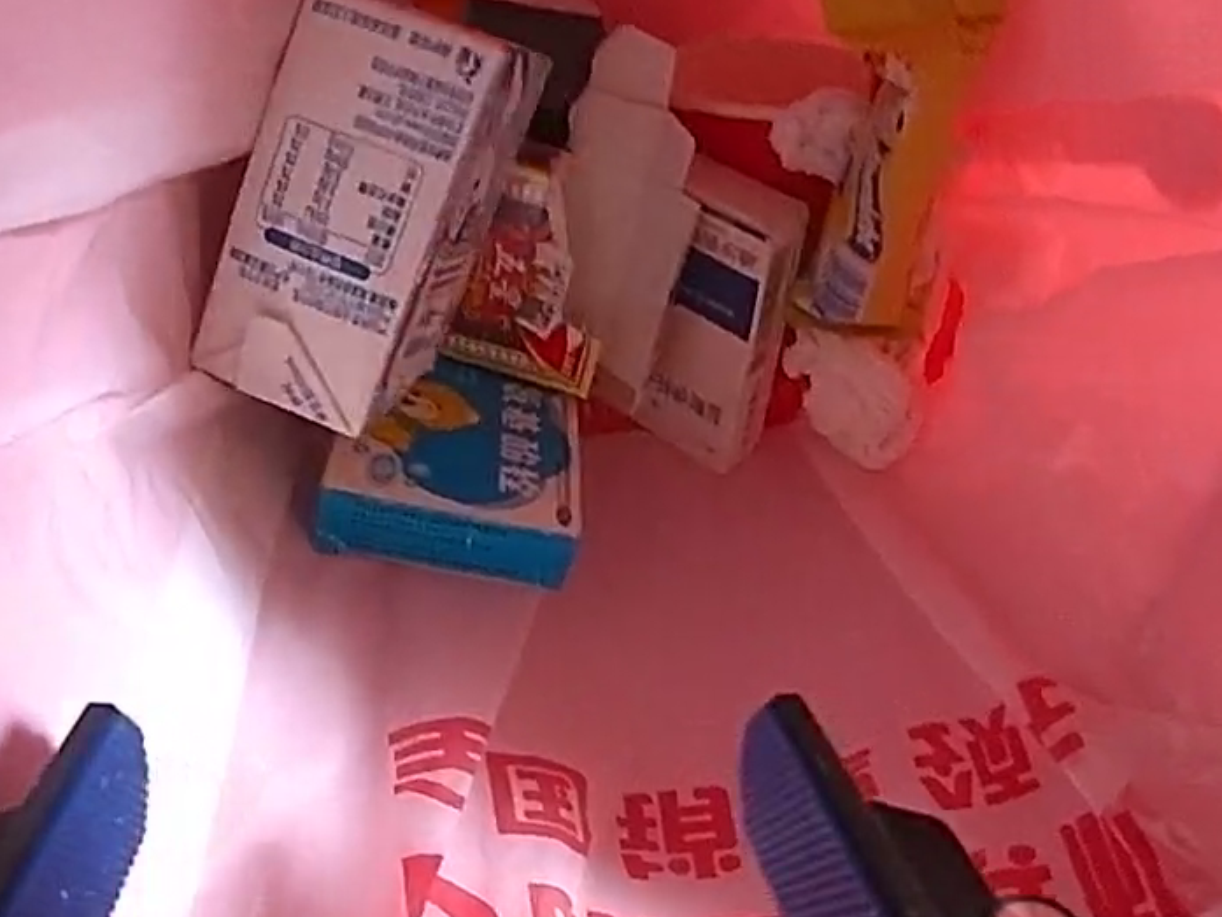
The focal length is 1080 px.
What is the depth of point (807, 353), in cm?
27.2
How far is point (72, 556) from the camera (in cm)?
14.2
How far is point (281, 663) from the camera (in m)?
0.200
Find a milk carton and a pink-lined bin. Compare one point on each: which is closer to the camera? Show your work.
Milk carton: at (358, 237), depth ≈ 20.6 cm
Pink-lined bin: at (34, 62), depth ≈ 10.3 cm
Depths: 10.3 < 20.6
Closer to the camera: pink-lined bin
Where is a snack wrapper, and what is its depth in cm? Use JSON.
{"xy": [884, 149], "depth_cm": 21.7}
